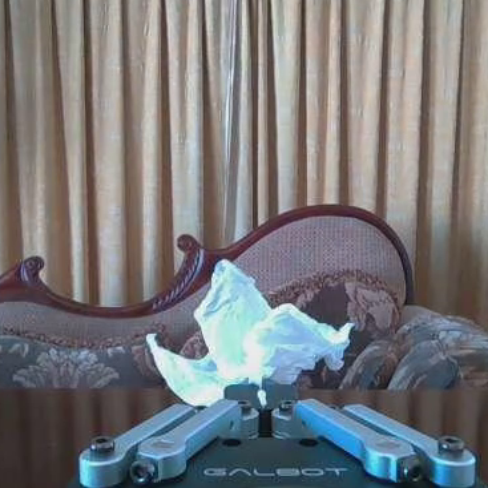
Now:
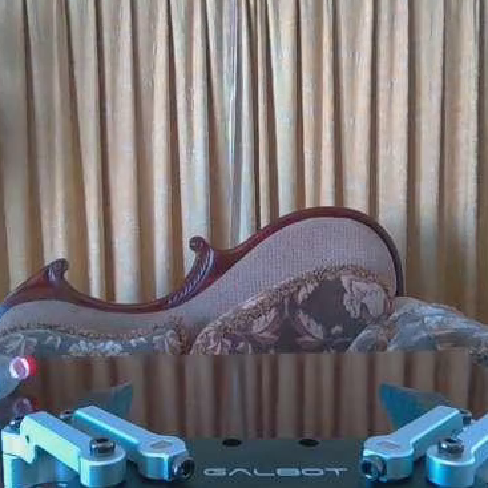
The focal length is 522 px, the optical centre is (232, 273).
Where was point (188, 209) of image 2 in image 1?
[179, 204]
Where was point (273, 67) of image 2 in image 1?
[274, 51]
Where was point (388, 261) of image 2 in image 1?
[398, 266]
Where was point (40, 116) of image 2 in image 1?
[20, 100]
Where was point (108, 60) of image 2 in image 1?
[95, 40]
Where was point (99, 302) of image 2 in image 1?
[76, 305]
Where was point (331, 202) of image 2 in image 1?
[335, 200]
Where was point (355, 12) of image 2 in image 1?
out of view
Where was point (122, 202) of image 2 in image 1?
[108, 195]
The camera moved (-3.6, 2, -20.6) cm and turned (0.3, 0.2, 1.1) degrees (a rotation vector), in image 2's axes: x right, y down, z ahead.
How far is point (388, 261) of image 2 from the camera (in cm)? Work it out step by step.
Same point in image 1: (398, 266)
Lens distortion: small
With the camera's turn undone = (398, 266) rotated by (-0.3, -0.2, -1.1) degrees = (396, 266)
Disparity in x = 396 - 388 = 8 px, too small to triangulate
Depth ≈ 205.6 cm
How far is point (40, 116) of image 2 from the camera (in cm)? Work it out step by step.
Same point in image 1: (20, 100)
Lens distortion: small
With the camera's turn undone = (20, 100) rotated by (-0.3, -0.2, -1.1) degrees = (15, 107)
Disparity in x = 15 - 40 = -25 px
Pixels from centre = 15 - 232 = -217 px
Depth = (focal length × move right - pixels from centre × move ahead) / disparity = (522 × (-3.6) - (-217) × (-20.6)) / (-25) = (-1879.2 - 4470.2) / (-25) = -6349.4 / (-25) = 254.0 cm
